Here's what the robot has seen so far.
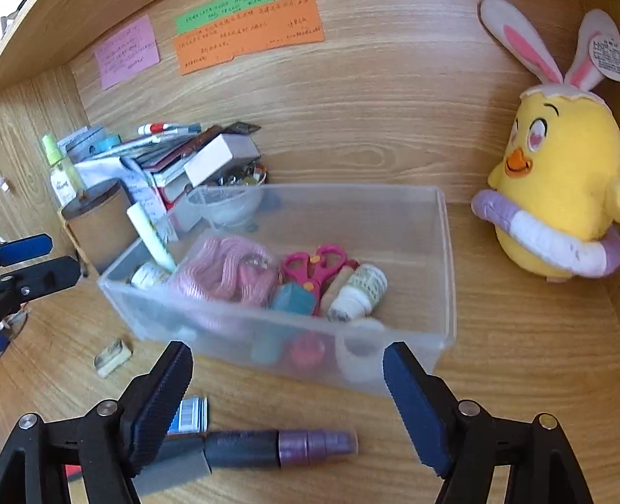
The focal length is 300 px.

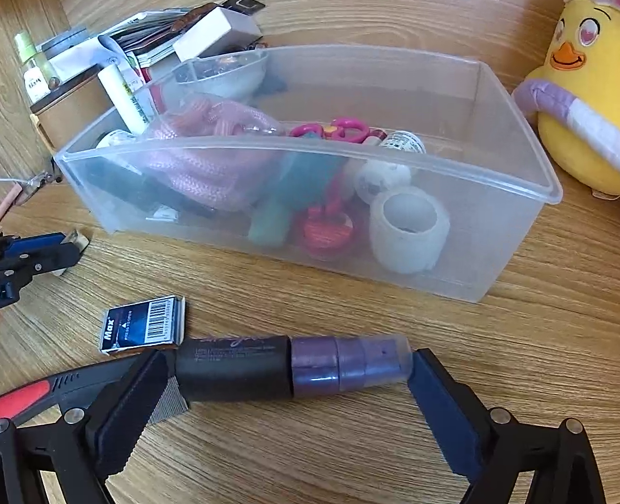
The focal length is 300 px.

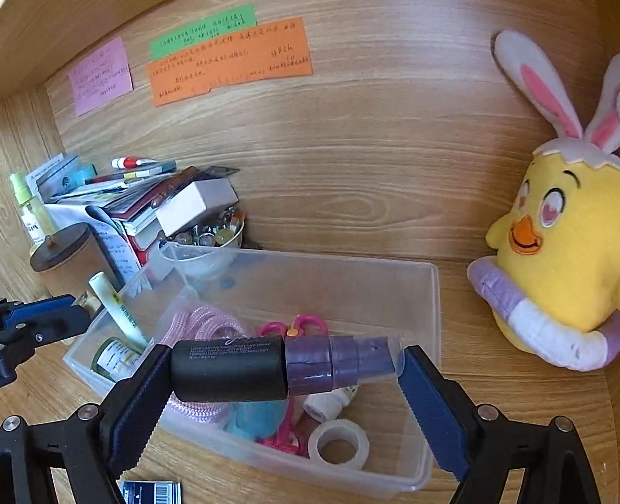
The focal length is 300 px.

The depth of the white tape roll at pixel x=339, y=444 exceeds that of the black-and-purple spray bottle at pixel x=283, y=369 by 0.080 meters.
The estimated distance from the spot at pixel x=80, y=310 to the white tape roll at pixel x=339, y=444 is 0.197 meters.
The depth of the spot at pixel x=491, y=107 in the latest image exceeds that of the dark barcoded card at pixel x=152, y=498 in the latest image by 0.090 meters.
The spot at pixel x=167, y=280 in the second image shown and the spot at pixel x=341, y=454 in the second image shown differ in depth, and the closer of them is the spot at pixel x=341, y=454 in the second image shown.
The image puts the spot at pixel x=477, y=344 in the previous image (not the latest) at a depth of 0.118 meters.
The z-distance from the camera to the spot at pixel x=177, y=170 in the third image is 0.375 meters.
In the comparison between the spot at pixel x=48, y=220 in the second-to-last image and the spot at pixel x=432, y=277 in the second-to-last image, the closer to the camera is the spot at pixel x=432, y=277 in the second-to-last image.
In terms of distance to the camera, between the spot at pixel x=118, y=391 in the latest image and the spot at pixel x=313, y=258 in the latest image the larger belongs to the spot at pixel x=313, y=258 in the latest image.
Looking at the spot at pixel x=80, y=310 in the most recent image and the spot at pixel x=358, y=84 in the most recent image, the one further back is the spot at pixel x=358, y=84 in the most recent image.
